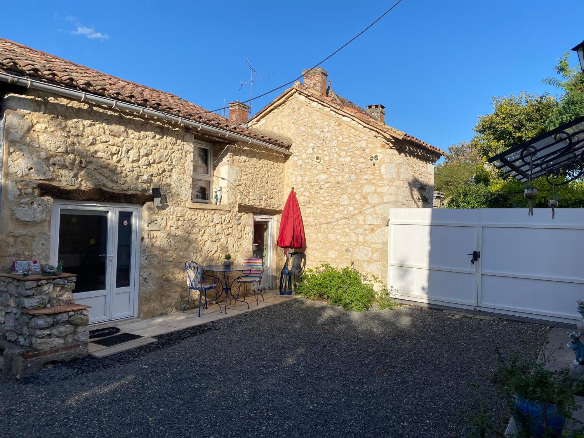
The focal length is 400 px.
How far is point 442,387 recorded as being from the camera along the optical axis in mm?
4156

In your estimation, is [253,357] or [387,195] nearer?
[253,357]

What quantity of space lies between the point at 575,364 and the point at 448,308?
4359 mm

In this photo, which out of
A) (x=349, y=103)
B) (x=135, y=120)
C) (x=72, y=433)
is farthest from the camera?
(x=349, y=103)

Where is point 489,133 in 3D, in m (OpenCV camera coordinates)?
(6.50, -2.82, 13.20)

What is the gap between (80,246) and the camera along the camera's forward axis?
5852mm

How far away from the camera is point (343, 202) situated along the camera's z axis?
9.27 meters

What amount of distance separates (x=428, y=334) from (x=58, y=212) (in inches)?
226

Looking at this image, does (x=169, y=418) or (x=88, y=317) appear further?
(x=88, y=317)

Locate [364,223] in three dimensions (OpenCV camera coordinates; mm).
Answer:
(1628, 108, 8984)

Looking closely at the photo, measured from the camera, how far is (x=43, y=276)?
4633 mm

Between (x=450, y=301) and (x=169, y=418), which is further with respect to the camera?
(x=450, y=301)

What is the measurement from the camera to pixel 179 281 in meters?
7.22

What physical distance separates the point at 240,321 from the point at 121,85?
181 inches

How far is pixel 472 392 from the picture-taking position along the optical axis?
4039 millimetres

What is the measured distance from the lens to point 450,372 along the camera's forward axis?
464cm

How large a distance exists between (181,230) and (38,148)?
2646 mm

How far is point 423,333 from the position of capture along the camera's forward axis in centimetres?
633

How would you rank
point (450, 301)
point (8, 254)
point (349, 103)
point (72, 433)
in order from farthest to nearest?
point (349, 103)
point (450, 301)
point (8, 254)
point (72, 433)

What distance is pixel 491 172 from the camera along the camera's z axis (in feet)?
47.0

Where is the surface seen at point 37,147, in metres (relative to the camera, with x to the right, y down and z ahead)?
(-3.33, -0.94, 5.24)

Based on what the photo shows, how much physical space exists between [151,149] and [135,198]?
902 millimetres

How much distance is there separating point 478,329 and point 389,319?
4.80ft
